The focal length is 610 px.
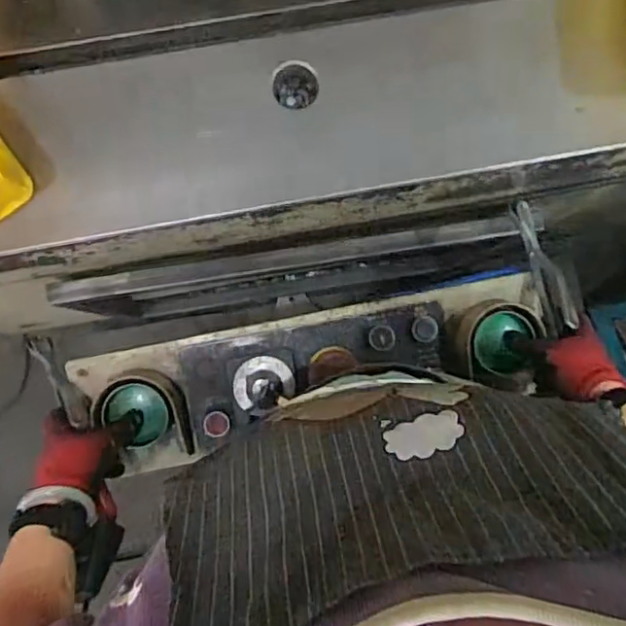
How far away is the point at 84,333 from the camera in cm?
156.1

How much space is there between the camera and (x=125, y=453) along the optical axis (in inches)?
27.14

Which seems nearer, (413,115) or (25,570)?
(25,570)

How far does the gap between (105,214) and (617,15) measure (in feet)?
1.781

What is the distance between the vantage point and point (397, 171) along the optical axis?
25.14 inches

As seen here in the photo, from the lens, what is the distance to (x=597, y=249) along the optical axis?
1537 mm

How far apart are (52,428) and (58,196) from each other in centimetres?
24.7

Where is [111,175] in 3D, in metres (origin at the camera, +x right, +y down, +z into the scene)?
(-0.195, -0.133, 0.590)

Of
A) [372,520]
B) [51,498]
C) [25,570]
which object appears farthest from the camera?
[51,498]

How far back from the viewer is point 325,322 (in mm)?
695

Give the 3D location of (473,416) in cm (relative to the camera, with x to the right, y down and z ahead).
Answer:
(9.0, 5.8, 34.3)

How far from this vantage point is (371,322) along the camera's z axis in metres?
0.697

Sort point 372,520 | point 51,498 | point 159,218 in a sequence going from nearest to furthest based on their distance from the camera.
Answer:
point 372,520 < point 51,498 < point 159,218

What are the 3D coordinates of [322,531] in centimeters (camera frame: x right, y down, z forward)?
(0.5, 10.8, 30.1)

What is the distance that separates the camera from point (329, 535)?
0.298 meters

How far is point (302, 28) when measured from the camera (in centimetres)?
61.2

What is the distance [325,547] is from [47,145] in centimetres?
47.0

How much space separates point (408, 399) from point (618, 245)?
1.404 metres

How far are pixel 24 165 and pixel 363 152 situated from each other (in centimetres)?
33.2

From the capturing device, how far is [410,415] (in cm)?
35.4

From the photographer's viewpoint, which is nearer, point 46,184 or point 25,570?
point 25,570

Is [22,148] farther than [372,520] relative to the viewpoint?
Yes

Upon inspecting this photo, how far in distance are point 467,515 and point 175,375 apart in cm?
47.0
